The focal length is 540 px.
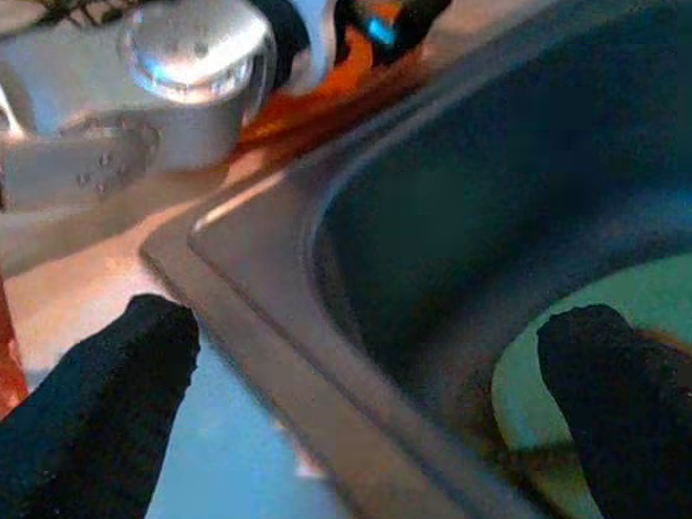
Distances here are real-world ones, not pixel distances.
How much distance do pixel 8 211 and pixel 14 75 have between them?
50mm

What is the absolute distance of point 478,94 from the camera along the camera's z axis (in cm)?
31.8

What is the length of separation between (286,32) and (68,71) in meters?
0.097

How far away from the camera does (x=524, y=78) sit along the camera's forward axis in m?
0.332

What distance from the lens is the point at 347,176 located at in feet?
0.904

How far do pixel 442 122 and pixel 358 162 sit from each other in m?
0.061

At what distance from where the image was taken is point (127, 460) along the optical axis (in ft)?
0.236

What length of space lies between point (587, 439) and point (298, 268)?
0.150m

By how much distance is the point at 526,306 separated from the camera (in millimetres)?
368

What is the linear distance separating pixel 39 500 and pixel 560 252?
38.3 centimetres

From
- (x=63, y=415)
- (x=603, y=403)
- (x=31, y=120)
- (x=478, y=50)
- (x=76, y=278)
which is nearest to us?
(x=63, y=415)

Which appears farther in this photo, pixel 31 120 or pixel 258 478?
pixel 31 120

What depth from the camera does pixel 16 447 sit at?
2.34 inches

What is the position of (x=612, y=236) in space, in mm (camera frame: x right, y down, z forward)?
(194, -16, 392)

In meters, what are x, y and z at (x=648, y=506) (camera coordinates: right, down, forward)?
(0.042, 0.034, 0.073)

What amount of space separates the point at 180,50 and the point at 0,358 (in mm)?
347

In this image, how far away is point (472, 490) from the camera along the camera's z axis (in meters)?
0.130

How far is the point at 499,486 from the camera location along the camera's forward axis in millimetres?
133

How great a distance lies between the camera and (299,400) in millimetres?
165

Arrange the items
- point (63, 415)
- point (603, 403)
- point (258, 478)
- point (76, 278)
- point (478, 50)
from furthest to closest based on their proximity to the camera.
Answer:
point (478, 50)
point (76, 278)
point (258, 478)
point (603, 403)
point (63, 415)

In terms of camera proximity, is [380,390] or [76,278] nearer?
[380,390]

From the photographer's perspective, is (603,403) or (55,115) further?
(55,115)

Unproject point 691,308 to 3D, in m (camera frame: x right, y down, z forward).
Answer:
(0.212, 0.030, 0.331)
